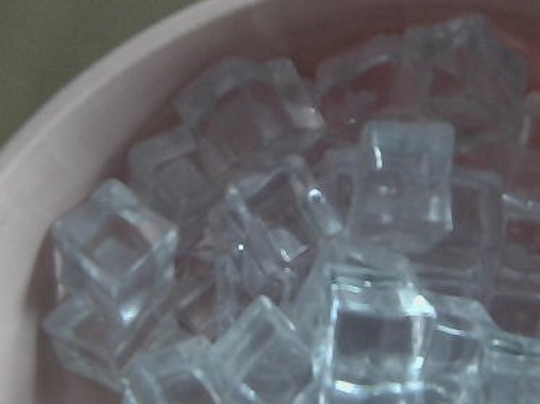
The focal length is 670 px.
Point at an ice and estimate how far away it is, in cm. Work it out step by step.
Location: (401, 200)
Edge pixels: (400, 122), (400, 251)
Apparent size = 251 - 122 = 129 px
Actual size: about 2.9 cm
Distance = focal length * actual size / apparent size = 670 * 2.9 / 129 = 15.1 cm
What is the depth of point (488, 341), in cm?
14.9
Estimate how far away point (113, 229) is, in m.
0.15
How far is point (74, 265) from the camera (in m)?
0.15
